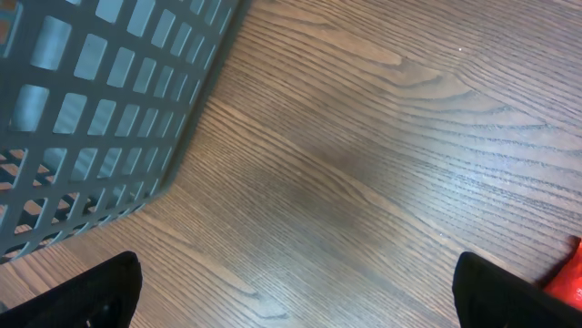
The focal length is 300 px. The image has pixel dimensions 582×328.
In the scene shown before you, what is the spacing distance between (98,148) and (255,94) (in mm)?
162

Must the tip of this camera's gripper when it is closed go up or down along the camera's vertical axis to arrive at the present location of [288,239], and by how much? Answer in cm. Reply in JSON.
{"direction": "down", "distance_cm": 4.4}

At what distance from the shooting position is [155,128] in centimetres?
25.8

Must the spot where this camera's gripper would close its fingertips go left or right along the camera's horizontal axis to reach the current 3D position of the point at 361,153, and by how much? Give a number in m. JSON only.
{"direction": "right", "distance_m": 0.069}

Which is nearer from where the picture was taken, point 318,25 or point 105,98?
point 105,98

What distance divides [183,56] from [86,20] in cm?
8.5

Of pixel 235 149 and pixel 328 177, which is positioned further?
pixel 235 149

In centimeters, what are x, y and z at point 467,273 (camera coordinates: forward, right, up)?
(7.7, 4.6, -2.8)

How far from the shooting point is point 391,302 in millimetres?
287

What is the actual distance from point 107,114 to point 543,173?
1.163ft

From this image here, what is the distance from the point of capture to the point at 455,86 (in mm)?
268

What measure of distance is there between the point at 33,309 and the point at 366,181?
0.262 m

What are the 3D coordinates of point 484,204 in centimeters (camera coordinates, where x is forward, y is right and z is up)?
(26.4, 17.3, -3.5)

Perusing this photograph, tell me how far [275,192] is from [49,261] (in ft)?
1.144

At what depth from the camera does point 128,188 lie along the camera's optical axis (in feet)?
0.871

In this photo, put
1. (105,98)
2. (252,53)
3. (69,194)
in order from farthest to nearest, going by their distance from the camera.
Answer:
(252,53)
(69,194)
(105,98)

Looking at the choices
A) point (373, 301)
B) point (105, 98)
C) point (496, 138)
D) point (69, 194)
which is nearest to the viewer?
point (105, 98)

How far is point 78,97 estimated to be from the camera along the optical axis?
0.610ft

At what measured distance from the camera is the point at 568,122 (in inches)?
9.68

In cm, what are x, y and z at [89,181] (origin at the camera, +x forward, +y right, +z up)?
(21.6, -15.0, -1.2)

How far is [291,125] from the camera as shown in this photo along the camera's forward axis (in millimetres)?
310

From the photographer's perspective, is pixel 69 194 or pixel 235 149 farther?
pixel 235 149

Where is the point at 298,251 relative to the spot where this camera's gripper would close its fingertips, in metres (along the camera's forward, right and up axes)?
(0.216, 0.007, -0.056)

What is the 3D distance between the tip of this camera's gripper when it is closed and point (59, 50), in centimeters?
17.5

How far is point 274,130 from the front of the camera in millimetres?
315

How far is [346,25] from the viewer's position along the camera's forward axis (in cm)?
29.3

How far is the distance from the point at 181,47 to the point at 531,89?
298mm
